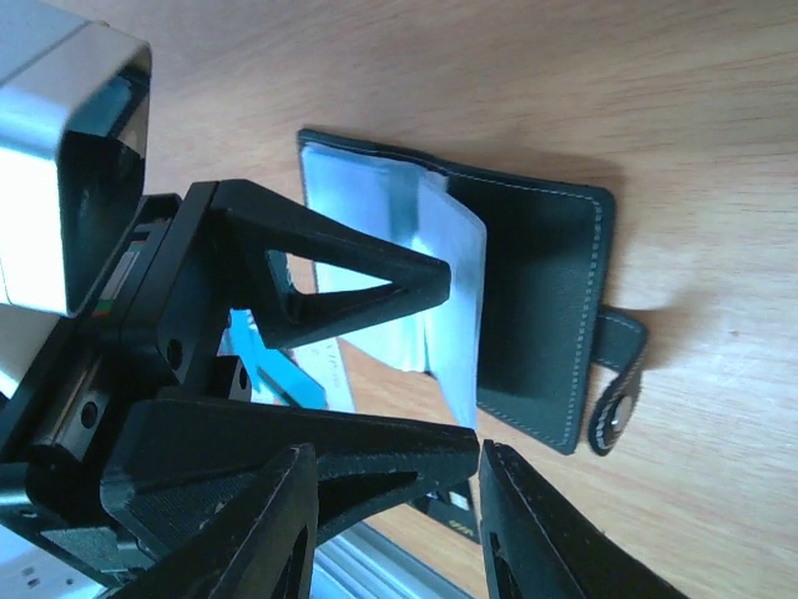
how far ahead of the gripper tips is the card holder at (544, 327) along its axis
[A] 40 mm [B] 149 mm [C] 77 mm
[C]
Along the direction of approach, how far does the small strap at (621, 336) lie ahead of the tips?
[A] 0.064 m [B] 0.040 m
[A]
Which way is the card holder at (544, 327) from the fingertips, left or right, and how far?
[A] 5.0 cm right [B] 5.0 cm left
[A]
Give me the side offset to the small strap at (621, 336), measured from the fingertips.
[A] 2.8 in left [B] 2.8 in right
[B]
